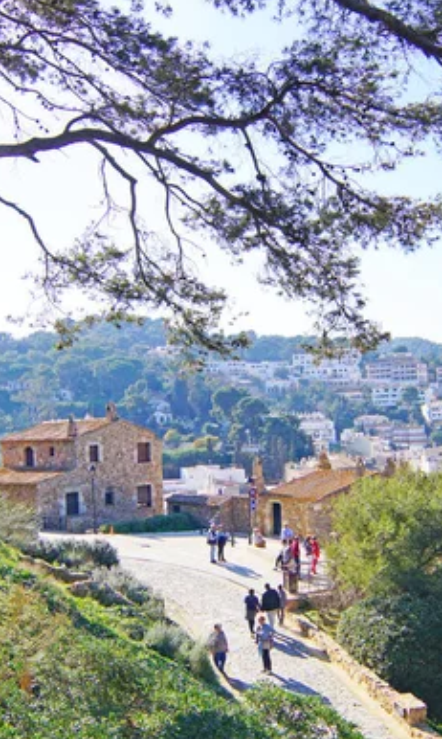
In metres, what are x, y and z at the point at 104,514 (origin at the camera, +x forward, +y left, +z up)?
(32.47, 4.35, -5.41)

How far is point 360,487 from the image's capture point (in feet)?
57.7

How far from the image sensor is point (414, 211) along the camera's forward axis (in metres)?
7.63

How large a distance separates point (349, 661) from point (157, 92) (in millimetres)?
9609

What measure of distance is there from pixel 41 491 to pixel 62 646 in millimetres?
24059

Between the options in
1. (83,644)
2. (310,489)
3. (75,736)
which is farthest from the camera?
(310,489)

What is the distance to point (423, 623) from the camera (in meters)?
13.9

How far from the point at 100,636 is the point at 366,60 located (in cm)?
718

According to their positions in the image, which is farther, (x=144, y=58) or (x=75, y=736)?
(x=144, y=58)

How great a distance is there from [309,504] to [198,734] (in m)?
23.5

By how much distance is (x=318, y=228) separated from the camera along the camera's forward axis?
780 cm

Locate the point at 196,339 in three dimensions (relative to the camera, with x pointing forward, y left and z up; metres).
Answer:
(8.84, 0.25, 0.30)

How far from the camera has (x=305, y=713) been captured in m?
5.46

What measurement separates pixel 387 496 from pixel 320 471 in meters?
14.8

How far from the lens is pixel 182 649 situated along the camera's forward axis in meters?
11.8

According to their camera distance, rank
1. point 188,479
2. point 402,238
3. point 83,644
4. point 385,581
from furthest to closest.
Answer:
point 188,479 → point 385,581 → point 402,238 → point 83,644

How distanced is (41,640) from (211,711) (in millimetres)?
3050

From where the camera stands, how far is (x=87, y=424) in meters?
33.4

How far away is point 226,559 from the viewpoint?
2289cm

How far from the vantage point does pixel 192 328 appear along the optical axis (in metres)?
8.84

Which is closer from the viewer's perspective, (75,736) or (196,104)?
(75,736)

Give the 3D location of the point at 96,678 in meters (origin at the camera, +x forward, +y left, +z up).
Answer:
(5.73, 0.82, -2.05)
